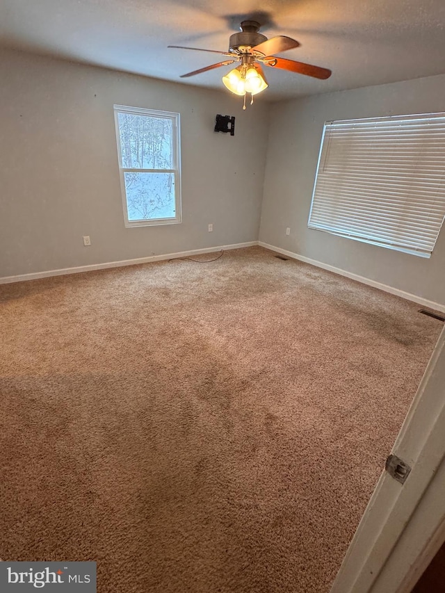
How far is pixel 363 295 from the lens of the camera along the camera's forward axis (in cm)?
338

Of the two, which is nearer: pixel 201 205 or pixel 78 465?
pixel 78 465

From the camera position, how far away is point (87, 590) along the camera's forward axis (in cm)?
98

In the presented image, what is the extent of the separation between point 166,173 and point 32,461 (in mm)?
3522

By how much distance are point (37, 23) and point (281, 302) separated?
3.04 m

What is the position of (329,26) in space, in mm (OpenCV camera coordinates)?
(702, -1778, 1859)

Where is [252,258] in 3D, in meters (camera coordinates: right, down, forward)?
(0.47, -0.61, 4.49)

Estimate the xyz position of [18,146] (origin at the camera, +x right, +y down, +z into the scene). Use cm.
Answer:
(-208, -153, 289)

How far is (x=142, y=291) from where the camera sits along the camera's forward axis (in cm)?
322

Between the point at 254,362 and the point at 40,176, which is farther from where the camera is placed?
the point at 40,176

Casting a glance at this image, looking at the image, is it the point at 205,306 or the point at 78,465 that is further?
the point at 205,306

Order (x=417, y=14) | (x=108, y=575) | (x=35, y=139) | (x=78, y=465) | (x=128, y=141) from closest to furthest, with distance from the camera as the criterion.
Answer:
(x=108, y=575) < (x=78, y=465) < (x=417, y=14) < (x=35, y=139) < (x=128, y=141)

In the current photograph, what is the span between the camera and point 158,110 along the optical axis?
3514mm

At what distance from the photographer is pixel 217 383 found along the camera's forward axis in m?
1.94

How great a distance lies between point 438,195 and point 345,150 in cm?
124

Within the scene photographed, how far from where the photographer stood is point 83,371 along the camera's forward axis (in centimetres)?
199

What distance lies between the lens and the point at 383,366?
2180 millimetres

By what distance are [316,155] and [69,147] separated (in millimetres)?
3122

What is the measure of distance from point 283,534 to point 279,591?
0.18 meters

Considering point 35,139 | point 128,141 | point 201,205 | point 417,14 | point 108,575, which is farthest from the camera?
point 201,205

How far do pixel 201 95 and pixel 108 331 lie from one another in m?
3.29

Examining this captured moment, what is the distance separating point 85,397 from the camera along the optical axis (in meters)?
1.78

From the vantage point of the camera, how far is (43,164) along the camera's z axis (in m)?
3.05
